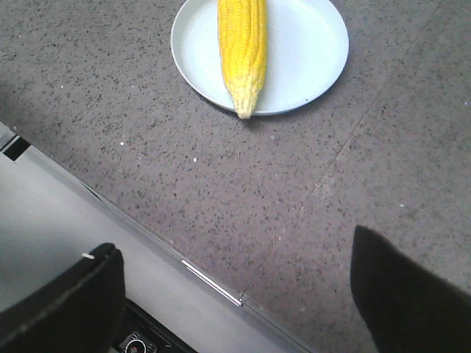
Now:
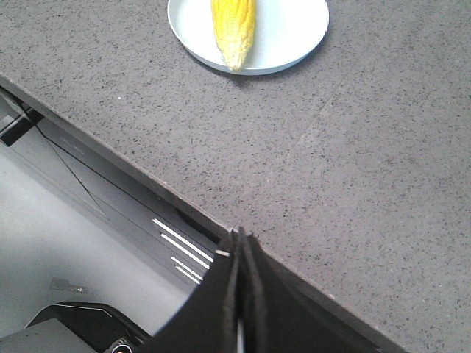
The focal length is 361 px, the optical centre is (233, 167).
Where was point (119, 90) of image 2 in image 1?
[121, 135]
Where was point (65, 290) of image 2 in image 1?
hidden
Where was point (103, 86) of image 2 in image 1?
[104, 130]
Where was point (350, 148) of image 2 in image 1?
[369, 199]
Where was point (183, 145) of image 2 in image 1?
[190, 198]
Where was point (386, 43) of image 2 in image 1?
[412, 71]
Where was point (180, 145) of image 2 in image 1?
[187, 198]
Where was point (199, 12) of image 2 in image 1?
[205, 37]
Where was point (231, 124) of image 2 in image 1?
[241, 173]
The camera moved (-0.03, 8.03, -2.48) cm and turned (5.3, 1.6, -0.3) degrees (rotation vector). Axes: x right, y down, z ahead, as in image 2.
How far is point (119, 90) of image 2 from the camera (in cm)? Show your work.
Same point in image 1: (121, 135)
Lens distortion: small
With the camera's turn undone = (121, 135) rotated by (-5.3, -1.6, 0.3) degrees = (110, 168)
Parallax in y = 168 - 90 = 78 px
Pixels from centre = 168 - 167 = 1 px
Depth = (focal length · move down - pixels from centre · move ahead) / parallax = (361 · 8.03 - 1 · (-2.48)) / 78 = (2898.83 - (-2.48)) / 78 = 2901.31 / 78 = 37.2 cm
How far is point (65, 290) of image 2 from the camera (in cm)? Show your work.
Same point in image 1: hidden, so can't triangulate
Depth ≈ 110.1 cm
